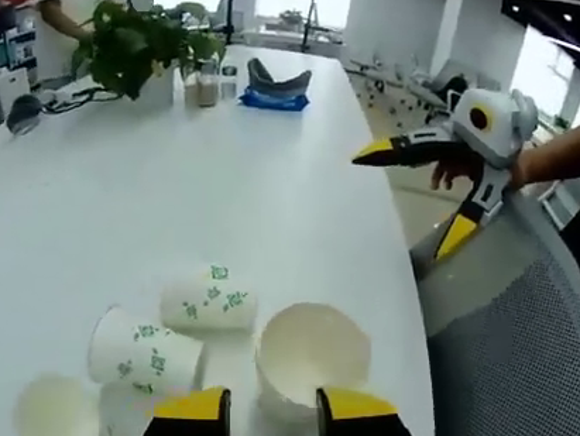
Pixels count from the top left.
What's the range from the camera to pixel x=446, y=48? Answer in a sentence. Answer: It's 3858 mm away.
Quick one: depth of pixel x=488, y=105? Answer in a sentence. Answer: Pixel x=488, y=105 sits about 234 mm away.
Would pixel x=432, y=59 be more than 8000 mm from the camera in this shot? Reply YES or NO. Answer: NO.
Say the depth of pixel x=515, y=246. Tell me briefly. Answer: Close to 278 mm.
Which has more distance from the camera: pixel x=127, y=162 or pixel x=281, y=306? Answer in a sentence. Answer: Pixel x=127, y=162 is the farther one.
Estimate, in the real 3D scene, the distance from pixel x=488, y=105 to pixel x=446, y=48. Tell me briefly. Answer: About 5128 mm.
